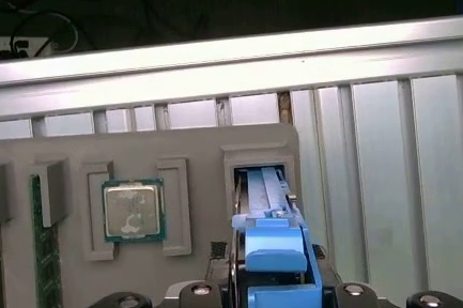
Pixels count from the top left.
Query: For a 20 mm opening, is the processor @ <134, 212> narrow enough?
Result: no
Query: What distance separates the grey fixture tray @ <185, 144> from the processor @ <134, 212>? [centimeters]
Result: approximately 5.0 cm
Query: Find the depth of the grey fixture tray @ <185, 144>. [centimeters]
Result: approximately 26.5 cm
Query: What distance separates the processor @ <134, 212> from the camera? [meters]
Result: approximately 0.252 m
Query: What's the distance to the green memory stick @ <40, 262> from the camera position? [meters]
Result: approximately 0.242 m
